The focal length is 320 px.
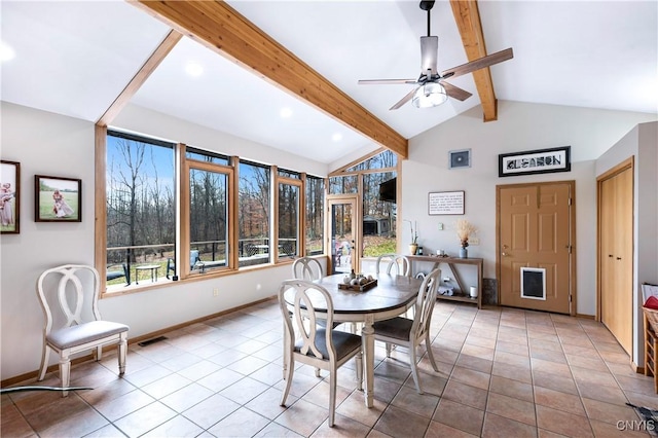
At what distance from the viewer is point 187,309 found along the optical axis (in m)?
4.11

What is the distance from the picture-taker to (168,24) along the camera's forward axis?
2.12 metres

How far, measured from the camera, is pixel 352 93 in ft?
13.3

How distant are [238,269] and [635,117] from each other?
5.86 m

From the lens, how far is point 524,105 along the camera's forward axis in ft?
16.1

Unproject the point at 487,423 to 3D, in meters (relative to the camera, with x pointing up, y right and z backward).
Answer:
(-1.43, 1.11, -2.23)

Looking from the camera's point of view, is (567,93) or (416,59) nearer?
(416,59)

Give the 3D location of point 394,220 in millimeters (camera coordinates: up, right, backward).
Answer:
(-30, 1267, -6176)

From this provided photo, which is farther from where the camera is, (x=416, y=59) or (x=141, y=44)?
(x=416, y=59)

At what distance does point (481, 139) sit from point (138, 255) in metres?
5.31

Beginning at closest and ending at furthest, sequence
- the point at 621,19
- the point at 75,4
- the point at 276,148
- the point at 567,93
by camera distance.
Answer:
the point at 75,4, the point at 621,19, the point at 567,93, the point at 276,148

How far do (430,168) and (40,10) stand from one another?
17.1ft

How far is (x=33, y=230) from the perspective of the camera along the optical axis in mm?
2844

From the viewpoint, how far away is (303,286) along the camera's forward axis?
227cm

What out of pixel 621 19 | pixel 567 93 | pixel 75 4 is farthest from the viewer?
pixel 567 93

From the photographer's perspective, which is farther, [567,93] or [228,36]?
[567,93]

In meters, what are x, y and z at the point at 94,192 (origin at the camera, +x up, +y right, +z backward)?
(0.27, -2.40, -3.25)

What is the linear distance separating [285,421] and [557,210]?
15.4 ft

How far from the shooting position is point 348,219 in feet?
22.2

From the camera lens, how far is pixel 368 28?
2.95m

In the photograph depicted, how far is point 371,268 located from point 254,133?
3.40 m

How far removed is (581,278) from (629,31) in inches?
127

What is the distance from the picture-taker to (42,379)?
2797 mm
